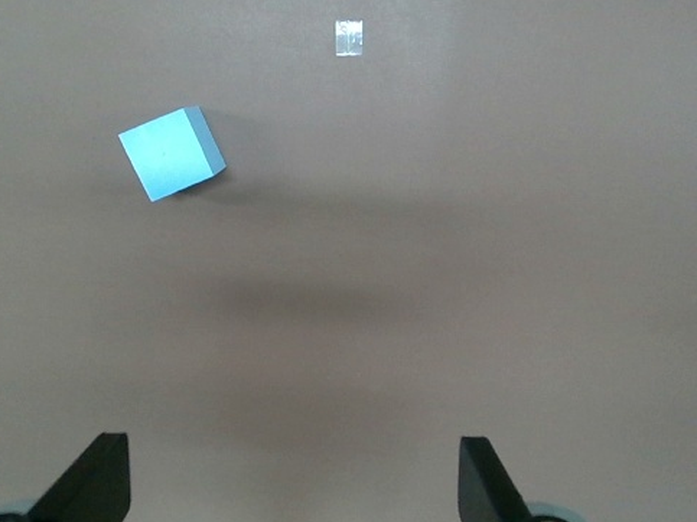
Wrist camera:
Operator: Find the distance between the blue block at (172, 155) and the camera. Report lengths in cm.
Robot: around 46.0 cm
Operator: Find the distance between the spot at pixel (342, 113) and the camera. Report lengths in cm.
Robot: around 51.1 cm
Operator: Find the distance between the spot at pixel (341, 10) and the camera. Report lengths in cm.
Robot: around 48.3 cm
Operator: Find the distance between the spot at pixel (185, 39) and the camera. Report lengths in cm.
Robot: around 48.4 cm
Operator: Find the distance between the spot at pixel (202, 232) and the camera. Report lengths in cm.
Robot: around 53.9 cm
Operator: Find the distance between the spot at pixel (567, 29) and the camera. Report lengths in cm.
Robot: around 49.8 cm
